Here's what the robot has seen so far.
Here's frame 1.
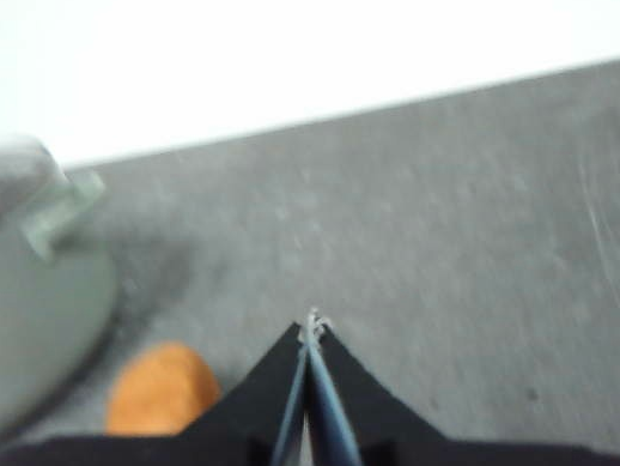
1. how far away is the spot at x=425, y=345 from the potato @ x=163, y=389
16.1cm
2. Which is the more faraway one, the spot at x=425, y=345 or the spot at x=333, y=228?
The spot at x=333, y=228
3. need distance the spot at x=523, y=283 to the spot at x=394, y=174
22.8cm
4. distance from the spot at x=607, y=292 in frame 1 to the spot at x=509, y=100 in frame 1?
39.2cm
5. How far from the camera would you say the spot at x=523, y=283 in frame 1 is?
37.1cm
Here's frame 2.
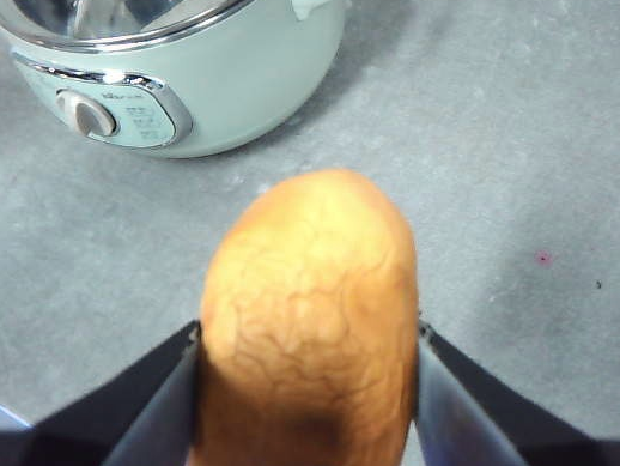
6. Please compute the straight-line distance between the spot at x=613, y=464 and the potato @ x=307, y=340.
5.2cm
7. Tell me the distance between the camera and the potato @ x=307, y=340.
9.9cm
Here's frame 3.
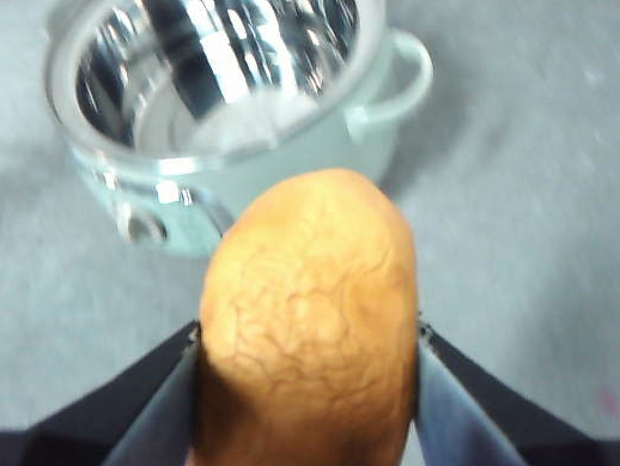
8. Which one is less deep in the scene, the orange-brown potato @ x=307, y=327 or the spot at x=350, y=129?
The orange-brown potato @ x=307, y=327
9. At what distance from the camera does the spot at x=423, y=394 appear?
11.5cm
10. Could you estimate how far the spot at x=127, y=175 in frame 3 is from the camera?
33.2cm
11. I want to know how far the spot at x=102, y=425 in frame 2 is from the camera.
8.2cm
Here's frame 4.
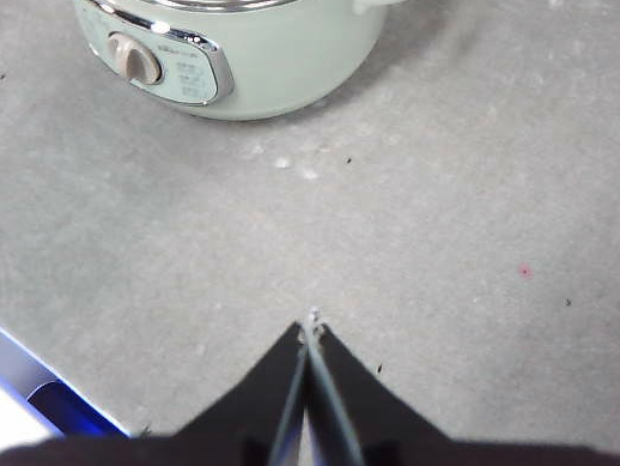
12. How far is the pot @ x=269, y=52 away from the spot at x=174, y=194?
13.7cm
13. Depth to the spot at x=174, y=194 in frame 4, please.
42.2cm
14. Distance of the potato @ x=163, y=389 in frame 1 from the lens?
29.1cm
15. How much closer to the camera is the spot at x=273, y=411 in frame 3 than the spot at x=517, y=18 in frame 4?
39.0cm
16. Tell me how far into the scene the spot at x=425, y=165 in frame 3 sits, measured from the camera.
44.2cm
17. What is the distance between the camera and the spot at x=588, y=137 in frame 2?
39.0cm
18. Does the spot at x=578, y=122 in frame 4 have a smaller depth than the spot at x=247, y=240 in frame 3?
No
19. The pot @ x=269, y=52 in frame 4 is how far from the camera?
35.5cm
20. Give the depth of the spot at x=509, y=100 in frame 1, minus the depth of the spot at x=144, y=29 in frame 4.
33.6cm
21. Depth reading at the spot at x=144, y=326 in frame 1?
43.8cm
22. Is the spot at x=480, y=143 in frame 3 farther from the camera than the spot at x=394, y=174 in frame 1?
No
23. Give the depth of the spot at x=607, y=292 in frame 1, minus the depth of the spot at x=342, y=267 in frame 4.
-5.8cm
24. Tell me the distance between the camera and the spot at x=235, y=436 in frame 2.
10.4cm
